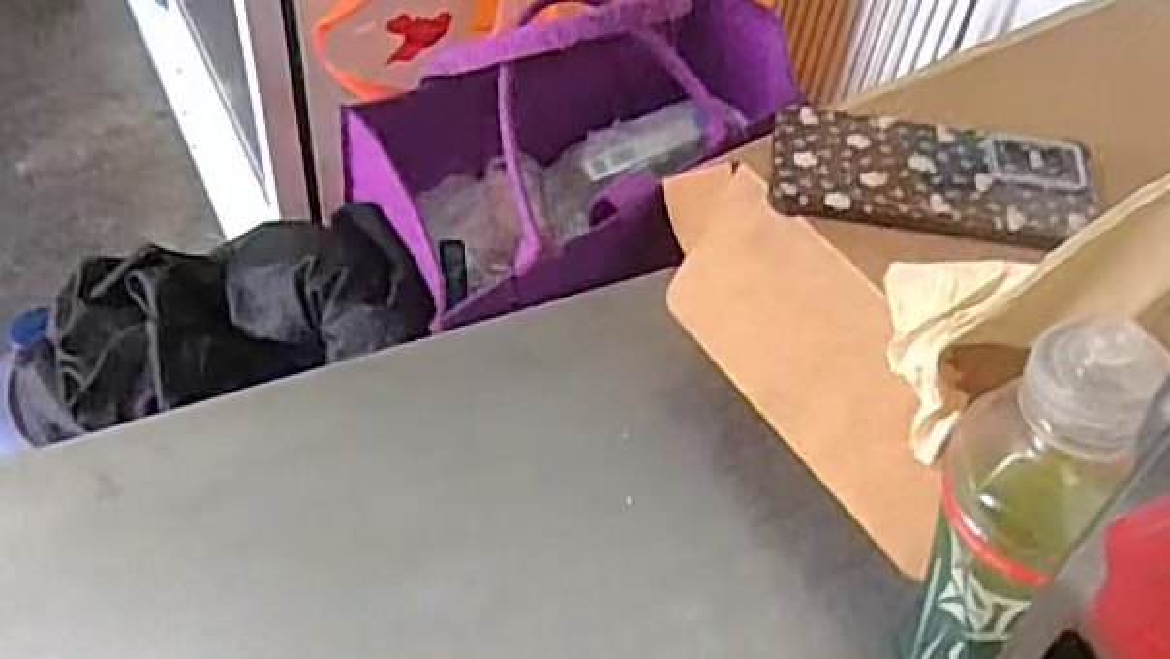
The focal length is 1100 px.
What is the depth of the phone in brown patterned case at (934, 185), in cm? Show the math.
Edges: (770, 156), (1099, 202)
Physical size ≈ 17.4 cm
Size in the image = sqrt((1099 - 770)^2 + (202 - 156)^2) = 332 px
Distance from the camera = focal length * physical size / size in the image = 1100 * 17.4 / 332 = 57.7 cm
